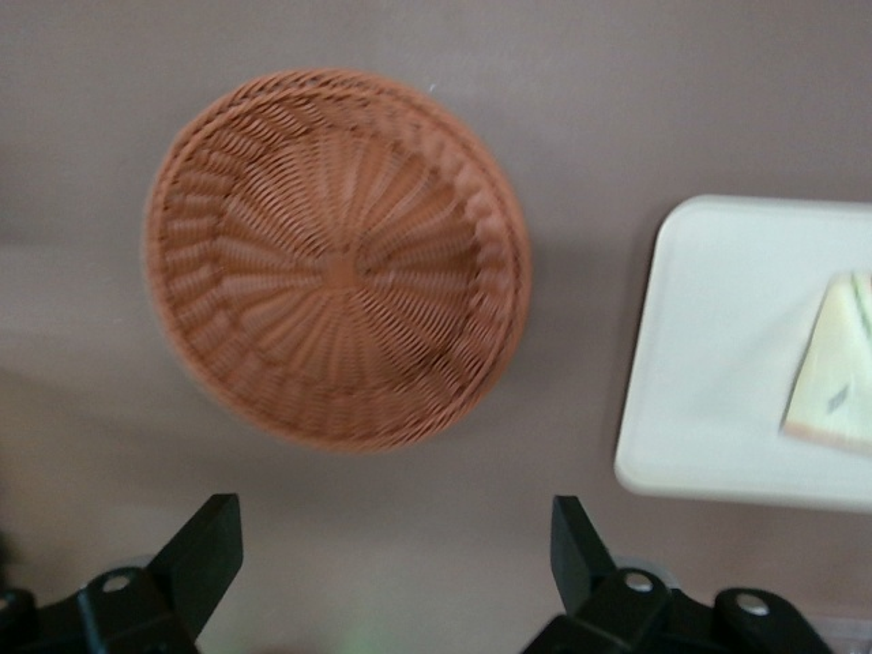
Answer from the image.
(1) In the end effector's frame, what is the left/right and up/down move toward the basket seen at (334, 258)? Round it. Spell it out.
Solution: Left: seven centimetres, then up: seven centimetres
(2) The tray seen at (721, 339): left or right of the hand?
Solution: Right
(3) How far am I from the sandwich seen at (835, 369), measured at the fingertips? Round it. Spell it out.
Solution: Forty-five centimetres
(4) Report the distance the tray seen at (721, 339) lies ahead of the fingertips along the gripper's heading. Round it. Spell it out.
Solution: Twenty-nine centimetres
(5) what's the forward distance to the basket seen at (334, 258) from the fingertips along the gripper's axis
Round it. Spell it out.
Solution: Twenty-nine centimetres
